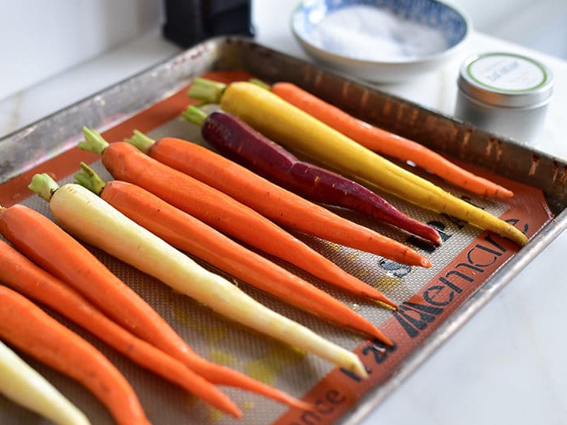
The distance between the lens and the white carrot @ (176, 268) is 0.650 m.
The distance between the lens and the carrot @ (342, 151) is 0.740 m.
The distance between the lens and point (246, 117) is 0.773 m.
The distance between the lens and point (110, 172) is 0.729 m.
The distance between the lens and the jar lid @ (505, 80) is 0.771 m.
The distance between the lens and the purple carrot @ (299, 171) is 0.719 m.
